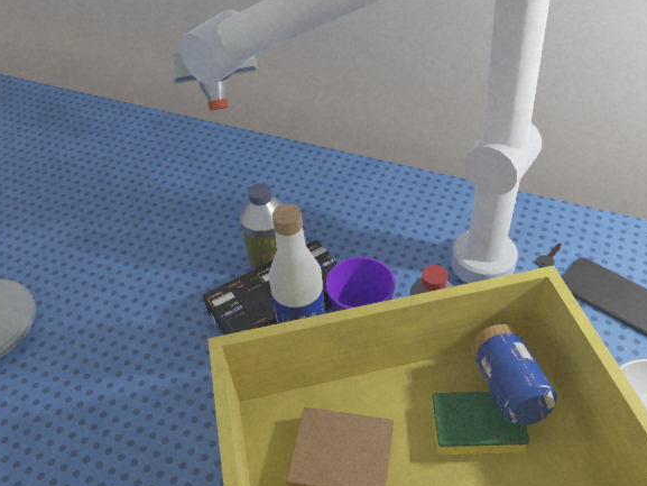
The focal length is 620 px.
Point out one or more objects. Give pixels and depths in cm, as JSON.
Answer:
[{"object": "phone", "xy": [621, 299], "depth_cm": 81.1}, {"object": "jar", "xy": [514, 375], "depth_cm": 65.0}, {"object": "bottle", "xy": [294, 269], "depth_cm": 66.8}, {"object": "sponge", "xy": [473, 425], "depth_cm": 67.7}]

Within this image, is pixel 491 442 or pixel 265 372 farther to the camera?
pixel 265 372

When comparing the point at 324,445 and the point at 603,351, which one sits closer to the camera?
the point at 603,351

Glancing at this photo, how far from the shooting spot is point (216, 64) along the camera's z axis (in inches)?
29.21

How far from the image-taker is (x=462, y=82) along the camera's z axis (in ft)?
3.582

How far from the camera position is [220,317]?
0.792m

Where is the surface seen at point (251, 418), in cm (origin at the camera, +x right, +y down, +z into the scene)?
(-8.5, 20.6, 72.9)

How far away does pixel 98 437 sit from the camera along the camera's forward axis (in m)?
0.727

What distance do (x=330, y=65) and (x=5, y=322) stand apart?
0.717 m

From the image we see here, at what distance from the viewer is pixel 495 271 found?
32.45 inches

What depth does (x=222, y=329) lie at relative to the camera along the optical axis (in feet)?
2.606

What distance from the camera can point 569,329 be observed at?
67.5 centimetres

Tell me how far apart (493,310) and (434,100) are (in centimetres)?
53.8

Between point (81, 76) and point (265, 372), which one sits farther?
point (81, 76)

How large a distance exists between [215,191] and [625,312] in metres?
0.637

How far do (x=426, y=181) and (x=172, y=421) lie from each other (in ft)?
1.782

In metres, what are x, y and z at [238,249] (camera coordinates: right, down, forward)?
(-0.128, 0.010, 0.928)

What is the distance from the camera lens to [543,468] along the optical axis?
66.6 cm
